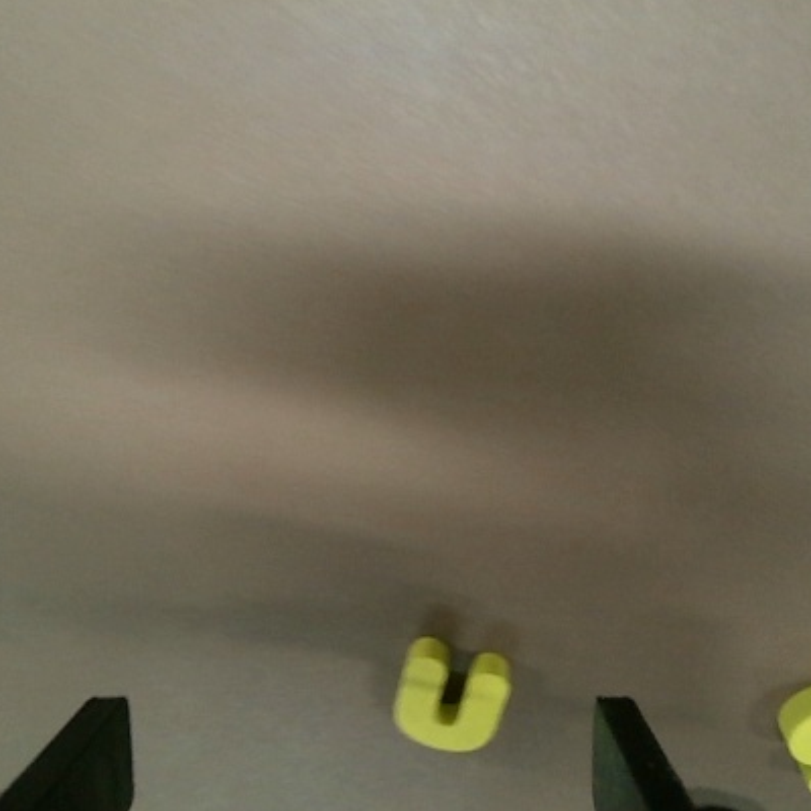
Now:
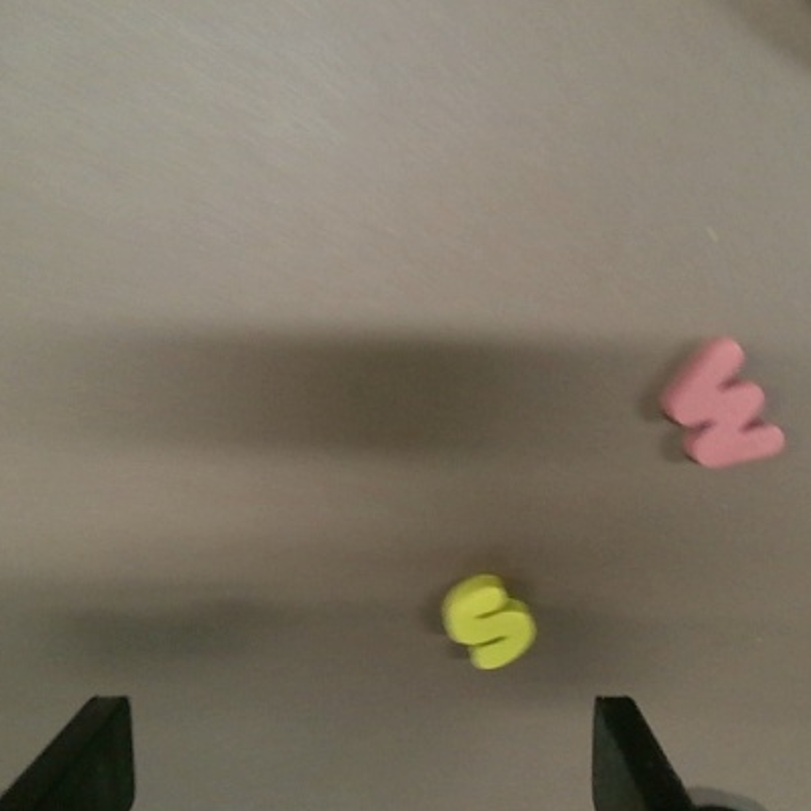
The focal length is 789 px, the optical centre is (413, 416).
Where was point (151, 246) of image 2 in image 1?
[540, 216]
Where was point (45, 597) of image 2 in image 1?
[317, 606]
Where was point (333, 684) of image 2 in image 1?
hidden
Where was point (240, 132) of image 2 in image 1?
[695, 81]
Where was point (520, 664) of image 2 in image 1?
out of view
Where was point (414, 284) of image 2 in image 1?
out of view
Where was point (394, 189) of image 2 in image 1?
out of view
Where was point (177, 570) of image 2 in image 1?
[474, 607]
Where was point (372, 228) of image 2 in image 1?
out of view
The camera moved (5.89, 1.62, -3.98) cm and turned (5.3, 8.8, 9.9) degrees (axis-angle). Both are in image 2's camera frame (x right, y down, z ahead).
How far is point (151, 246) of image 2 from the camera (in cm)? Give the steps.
Match in image 1: (540, 216)
Lens distortion: small
Corrected for the turn = (540, 216) rotated by (-5.3, -8.8, -9.9) degrees = (388, 286)
Parallax in x = 388 - 151 = 237 px
Pixels from centre = 388 - 413 = -25 px
Depth = (focal length * move right - pixels from centre * move ahead) / parallax = (789 * 5.89 - (-25) * (-3.98)) / 237 = (4647.21 - 99.5) / 237 = 4547.71 / 237 = 19.2 cm
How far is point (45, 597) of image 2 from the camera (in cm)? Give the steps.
Match in image 1: (317, 606)
Lens distortion: small
Corrected for the turn = (317, 606) rotated by (-5.3, -8.8, -9.9) degrees = (230, 717)
Parallax in x = 230 - 45 = 185 px
Pixels from centre = 230 - 413 = -183 px
Depth = (focal length * move right - pixels from centre * move ahead) / parallax = (789 * 5.89 - (-183) * (-3.98)) / 185 = (4647.21 - 728.34) / 185 = 3918.87 / 185 = 21.2 cm
